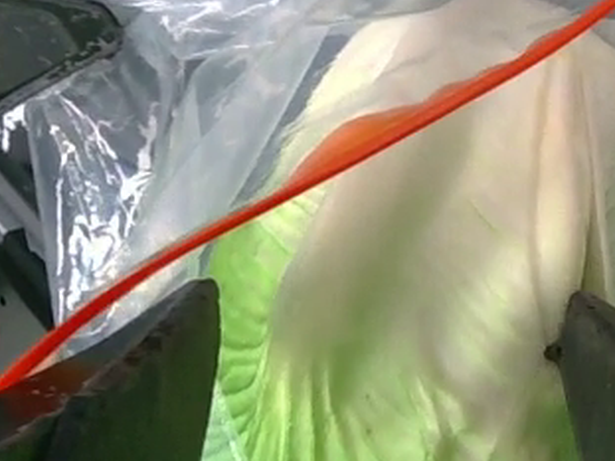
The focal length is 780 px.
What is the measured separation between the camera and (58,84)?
0.765 feet

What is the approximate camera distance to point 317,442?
14.1 centimetres

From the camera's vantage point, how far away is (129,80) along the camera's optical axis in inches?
9.66

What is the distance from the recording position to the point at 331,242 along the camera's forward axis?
0.466ft

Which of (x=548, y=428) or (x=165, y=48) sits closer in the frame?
(x=548, y=428)

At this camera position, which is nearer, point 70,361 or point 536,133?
point 70,361

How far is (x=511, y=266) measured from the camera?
13.4 centimetres

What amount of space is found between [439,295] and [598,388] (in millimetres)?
32

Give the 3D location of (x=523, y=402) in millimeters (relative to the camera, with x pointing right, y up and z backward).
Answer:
(38, -30, -133)

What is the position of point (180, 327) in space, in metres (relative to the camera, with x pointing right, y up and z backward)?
(-0.020, -0.016, -0.131)

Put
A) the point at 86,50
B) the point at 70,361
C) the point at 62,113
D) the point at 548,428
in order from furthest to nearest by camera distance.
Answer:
the point at 62,113 > the point at 86,50 > the point at 548,428 > the point at 70,361

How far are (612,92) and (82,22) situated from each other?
152 millimetres

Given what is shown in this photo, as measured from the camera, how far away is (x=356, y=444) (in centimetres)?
14.0

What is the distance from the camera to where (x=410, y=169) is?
13.9cm

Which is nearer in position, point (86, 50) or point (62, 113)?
point (86, 50)

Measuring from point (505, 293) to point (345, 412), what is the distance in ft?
0.12

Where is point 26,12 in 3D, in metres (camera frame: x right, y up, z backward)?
(-0.077, 0.060, -0.220)

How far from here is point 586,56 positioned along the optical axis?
0.14 meters

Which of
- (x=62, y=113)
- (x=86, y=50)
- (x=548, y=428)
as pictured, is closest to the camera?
(x=548, y=428)

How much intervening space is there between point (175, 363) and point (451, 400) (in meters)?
0.05

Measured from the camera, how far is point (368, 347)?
143mm

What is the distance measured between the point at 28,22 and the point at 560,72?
0.501 feet

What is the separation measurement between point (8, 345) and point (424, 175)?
35.0cm
